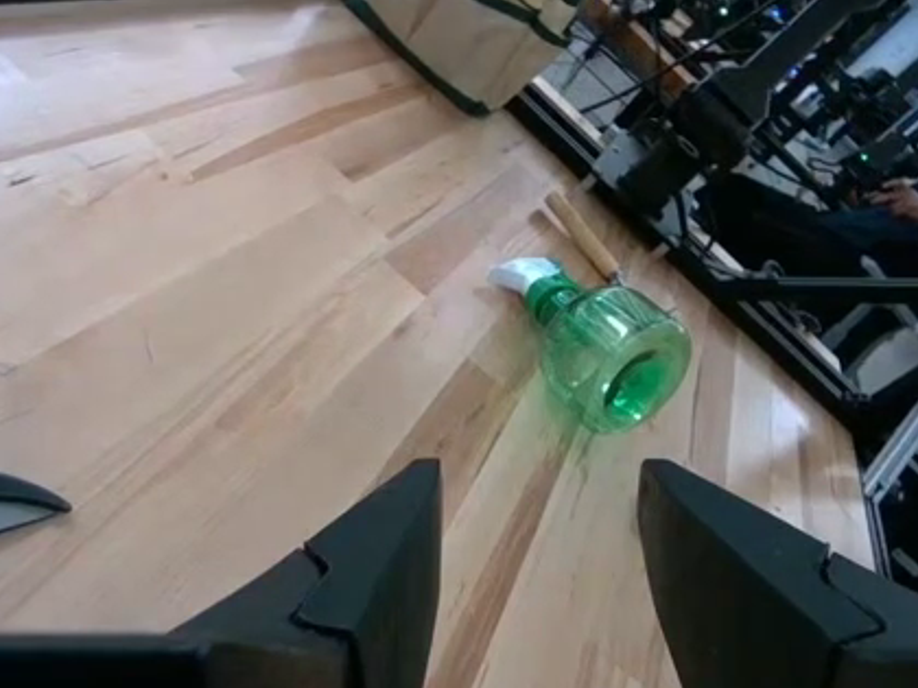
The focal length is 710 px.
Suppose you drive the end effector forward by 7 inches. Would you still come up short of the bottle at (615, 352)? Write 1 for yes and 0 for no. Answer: 1
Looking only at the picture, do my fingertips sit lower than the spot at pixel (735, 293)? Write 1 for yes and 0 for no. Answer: 1
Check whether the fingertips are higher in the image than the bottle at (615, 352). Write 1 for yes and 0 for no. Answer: 0
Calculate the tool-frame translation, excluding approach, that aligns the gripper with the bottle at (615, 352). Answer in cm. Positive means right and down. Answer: [7.1, 7.4]
